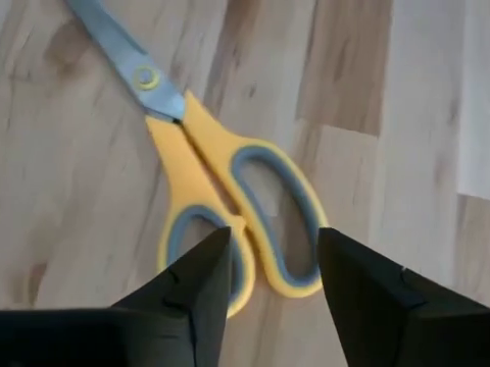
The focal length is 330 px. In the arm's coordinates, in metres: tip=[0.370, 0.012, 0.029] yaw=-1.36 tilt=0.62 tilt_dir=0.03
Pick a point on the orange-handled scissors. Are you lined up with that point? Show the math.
Orange-handled scissors: pixel (221, 213)
Where the gripper would land, going straight down: (264, 244)
Offset right in the picture: about -0.018 m
Offset up in the picture: about 0.012 m
Picture right, in the arm's axes = (cos(yaw), sin(yaw)) = (cos(-1.36), sin(-1.36)) = (0.209, -0.978)
Picture up, in the arm's axes = (-sin(yaw), cos(yaw)) = (0.978, 0.209)
Move = offset right * picture right + offset up * picture up = -0.018 * (0.209, -0.978) + 0.012 * (0.978, 0.209) = (0.008, 0.020) m
Goal = tip + move = (0.370, 0.012) + (0.008, 0.020) = (0.378, 0.032) m
Distance to move = sqrt(0.008^2 + 0.020^2) = 0.022 m
Lined up (within 0.02 m)? 0.022 >= 0.02, so no
